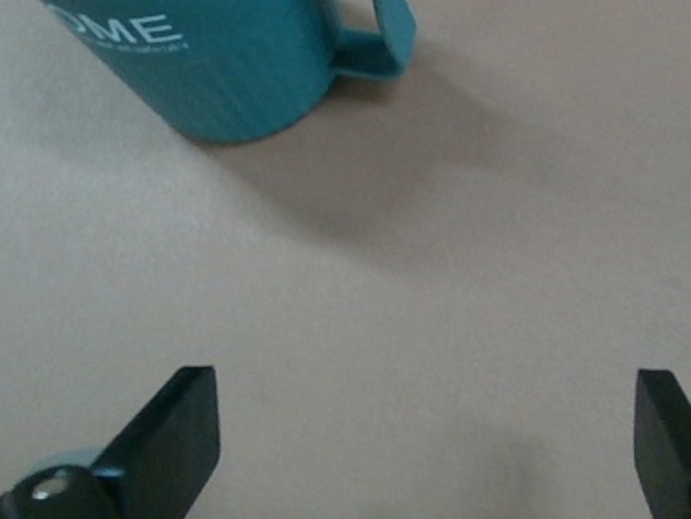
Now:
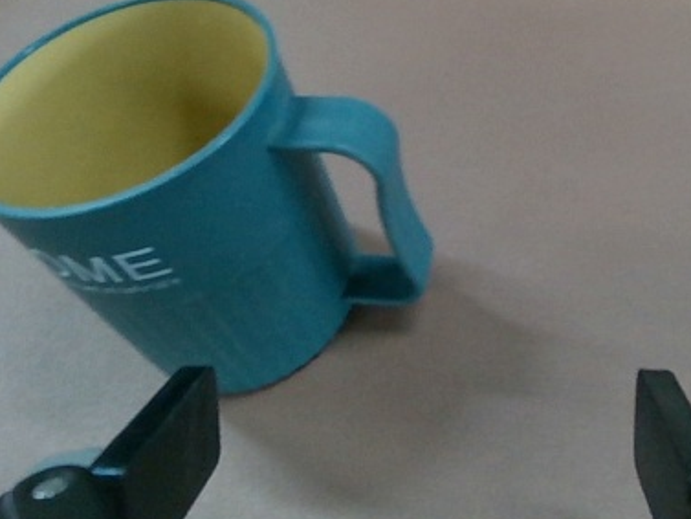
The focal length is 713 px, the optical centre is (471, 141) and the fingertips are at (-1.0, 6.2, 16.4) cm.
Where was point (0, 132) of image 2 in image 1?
out of view
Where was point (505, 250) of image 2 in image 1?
[482, 38]
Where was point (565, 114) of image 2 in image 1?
out of view
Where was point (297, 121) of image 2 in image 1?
out of view
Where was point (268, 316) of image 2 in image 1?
[264, 81]
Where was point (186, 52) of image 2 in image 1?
out of view
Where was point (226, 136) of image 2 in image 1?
out of view
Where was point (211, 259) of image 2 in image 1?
[217, 29]
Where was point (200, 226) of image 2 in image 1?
[209, 0]
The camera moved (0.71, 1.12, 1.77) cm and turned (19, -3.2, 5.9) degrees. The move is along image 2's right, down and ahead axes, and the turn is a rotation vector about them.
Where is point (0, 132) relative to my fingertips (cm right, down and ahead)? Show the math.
Match in image 1: out of view, so can't triangulate
Depth by eye ≈ 18.7 cm
Right of the camera ≈ -12.5 cm
Down from the camera ≈ -0.2 cm
From the fingertips = (right, down, depth) - fingertips = (-12.5, -0.2, 18.7) - (-1.0, 6.2, 16.4) = (-11.5, -6.4, 2.3) cm
Between the fingers? no
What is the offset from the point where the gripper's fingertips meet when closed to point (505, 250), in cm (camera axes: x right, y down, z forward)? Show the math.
Match in image 1: (482, 38)
Lens distortion: small
With the camera's turn undone = (482, 38) rotated by (-19, 3.2, -5.9) degrees = (524, 274)
Parallax in y = 274 - 250 = 24 px
Pixels from centre = 274 - 141 = 133 px
Depth = (focal length * move down - pixels from centre * move ahead) / parallax = (713 * 1.12 - 133 * 1.77) / 24 = (798.56 - 235.41) / 24 = 563.15 / 24 = 23.5 cm
Right of the camera = (x - centre x) * depth / focal length = (505 - 471) * 23.5 / 713 = 1.1 cm
Down from the camera = (y - centre y) * depth / focal length = (250 - 141) * 23.5 / 713 = 3.6 cm
From the fingertips = (right, down, depth) - fingertips = (1.1, 3.6, 23.5) - (-1.0, 6.2, 16.4) = (2.1, -2.6, 7.1) cm
Between the fingers? no
